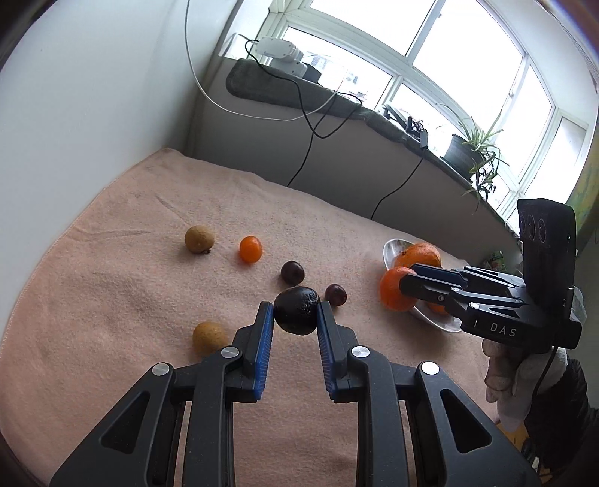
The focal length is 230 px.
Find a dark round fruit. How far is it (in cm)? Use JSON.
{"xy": [296, 305], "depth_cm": 11.8}
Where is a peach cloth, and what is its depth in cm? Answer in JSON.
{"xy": [115, 301], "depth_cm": 13.7}
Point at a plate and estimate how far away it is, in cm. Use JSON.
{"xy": [394, 247], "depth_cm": 34.3}
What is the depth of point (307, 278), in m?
0.25
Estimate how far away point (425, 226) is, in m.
0.64
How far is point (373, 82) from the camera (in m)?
1.00
